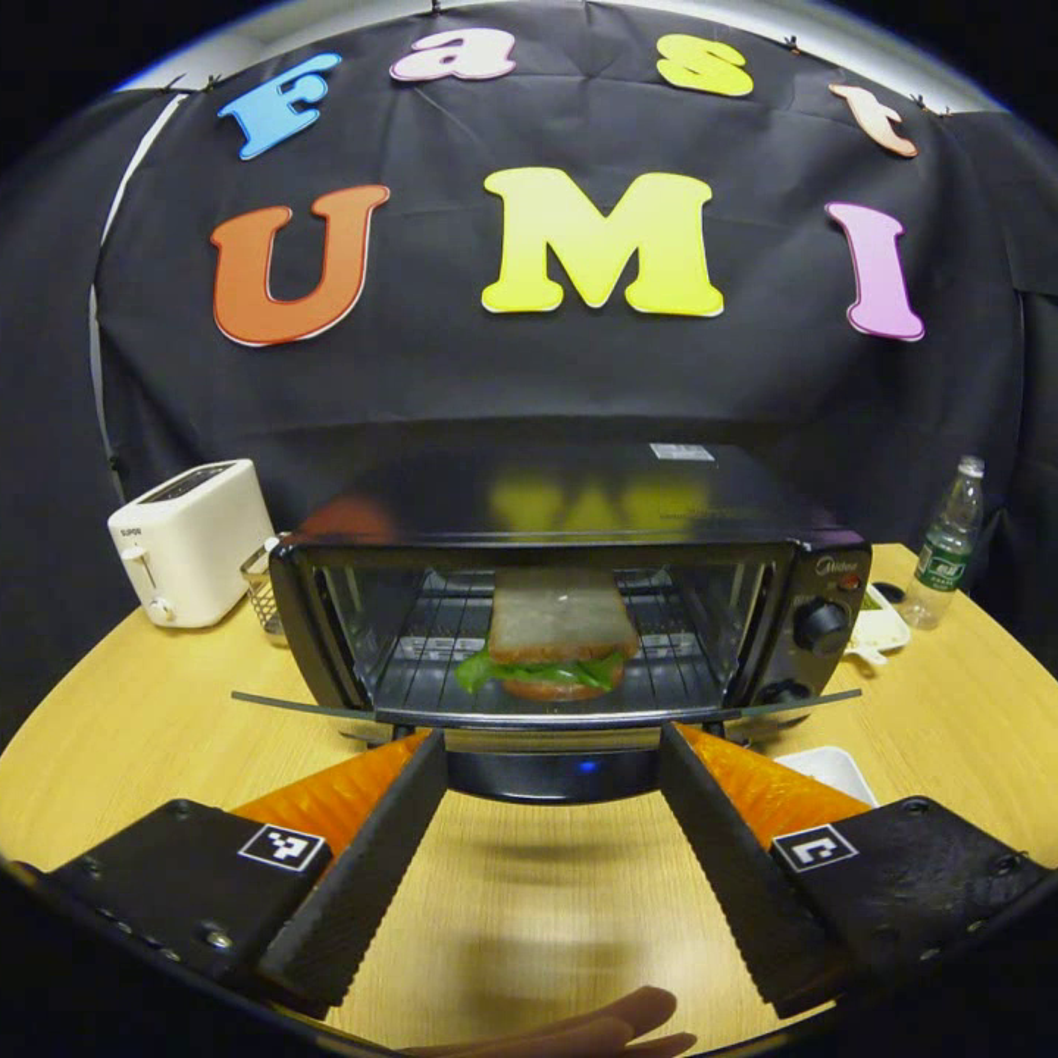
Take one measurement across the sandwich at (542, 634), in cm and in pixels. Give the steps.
Actual size ≈ 9.3 cm
Endpoints: (490, 634), (637, 634)
Size in the image = 637 - 490 = 147 px
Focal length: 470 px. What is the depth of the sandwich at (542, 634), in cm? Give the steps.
Depth = focal length · actual size / size in the image = 470 · 9.3 / 147 = 29.7 cm
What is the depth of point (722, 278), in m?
0.527
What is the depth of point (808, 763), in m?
0.232
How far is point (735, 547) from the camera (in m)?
0.209
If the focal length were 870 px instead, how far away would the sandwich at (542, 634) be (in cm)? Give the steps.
Depth = focal length · actual size / size in the image = 870 · 9.3 / 147 = 55.0 cm
